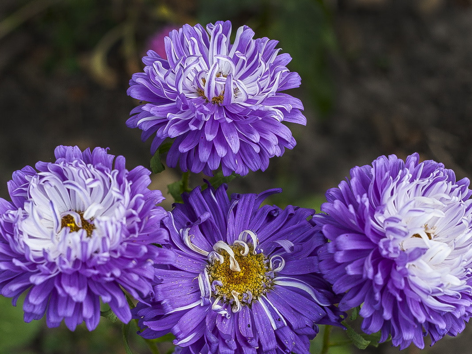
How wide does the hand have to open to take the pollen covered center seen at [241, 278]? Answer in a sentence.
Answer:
The estimated width of the pollen covered center seen at [241, 278] is 2.6 centimetres.
